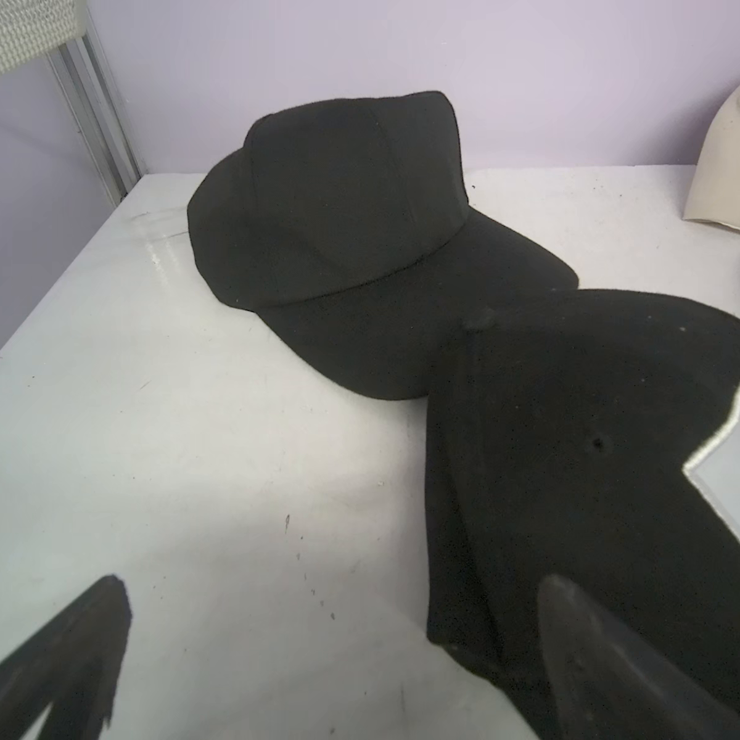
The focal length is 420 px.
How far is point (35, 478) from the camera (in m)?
0.207
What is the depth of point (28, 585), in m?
0.174
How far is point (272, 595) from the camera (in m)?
0.164
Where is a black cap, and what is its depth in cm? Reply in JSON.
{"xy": [341, 240], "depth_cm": 23.7}
